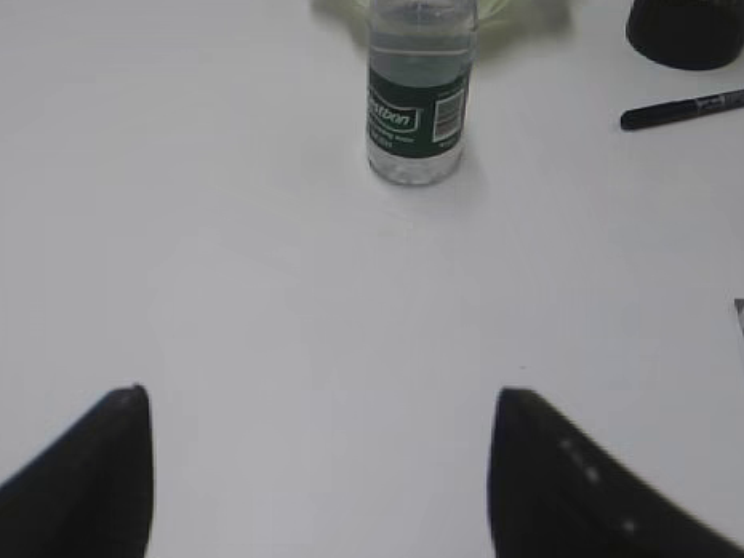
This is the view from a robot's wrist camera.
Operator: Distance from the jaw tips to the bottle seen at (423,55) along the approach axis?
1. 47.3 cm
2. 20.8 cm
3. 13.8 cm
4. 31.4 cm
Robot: 4. 31.4 cm
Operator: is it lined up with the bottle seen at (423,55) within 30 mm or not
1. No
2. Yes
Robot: 1. No
